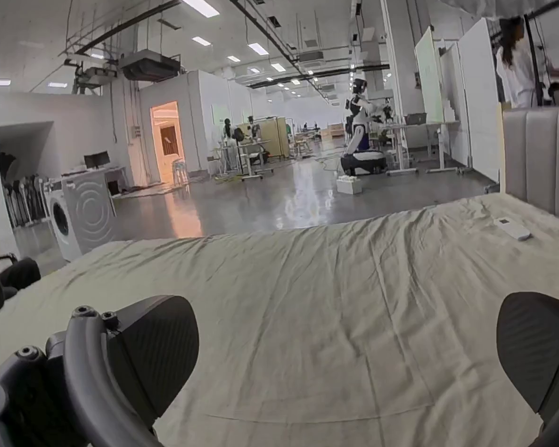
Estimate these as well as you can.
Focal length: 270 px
camera depth of the point at (464, 150): 2.91 meters
direct distance the point at (309, 36)–the point at (420, 211): 7.76 meters
less depth (the point at (131, 145) vs the point at (302, 351)): The point at (302, 351)
